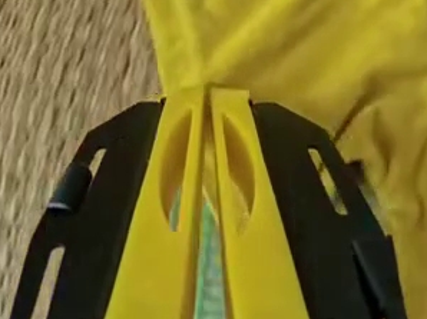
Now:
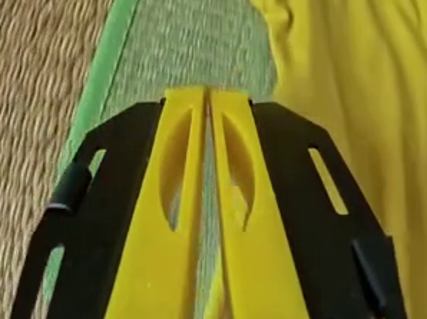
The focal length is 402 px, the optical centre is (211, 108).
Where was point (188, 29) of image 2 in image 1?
hidden
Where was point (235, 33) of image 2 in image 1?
hidden
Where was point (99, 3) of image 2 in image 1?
hidden
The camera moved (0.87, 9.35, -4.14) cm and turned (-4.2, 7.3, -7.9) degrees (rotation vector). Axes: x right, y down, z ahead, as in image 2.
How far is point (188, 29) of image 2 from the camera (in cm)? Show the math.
Match in image 1: hidden, so can't triangulate
Estimated depth ≈ 21.4 cm
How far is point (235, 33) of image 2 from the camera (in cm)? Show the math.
Match in image 1: hidden, so can't triangulate
Estimated depth ≈ 22.2 cm
